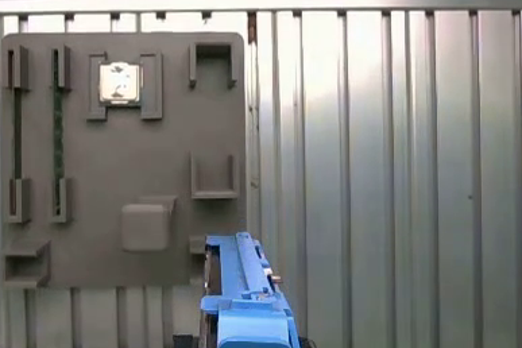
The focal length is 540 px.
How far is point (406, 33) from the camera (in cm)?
47.7
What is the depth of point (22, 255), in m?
0.418
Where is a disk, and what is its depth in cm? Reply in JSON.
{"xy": [243, 314], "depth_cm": 13.4}
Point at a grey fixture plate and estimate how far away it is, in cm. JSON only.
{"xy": [127, 155], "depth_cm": 45.7}
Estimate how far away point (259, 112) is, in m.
0.472
